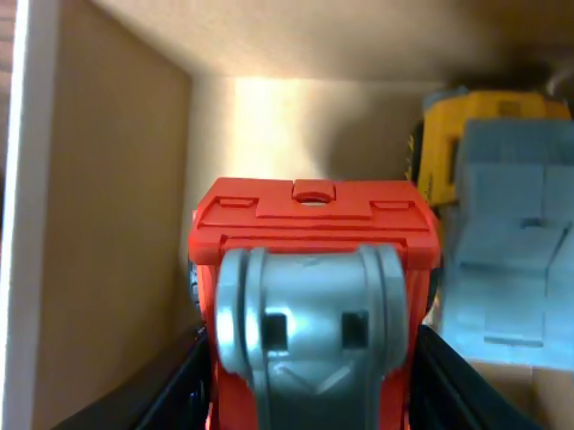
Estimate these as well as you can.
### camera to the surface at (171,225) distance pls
7.9 in

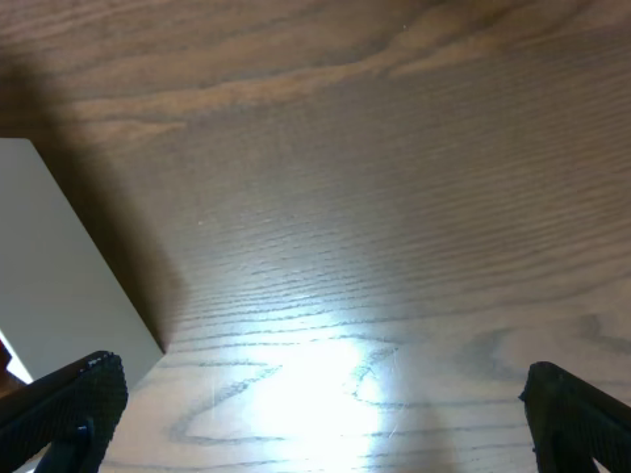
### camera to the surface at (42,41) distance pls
11.2 in

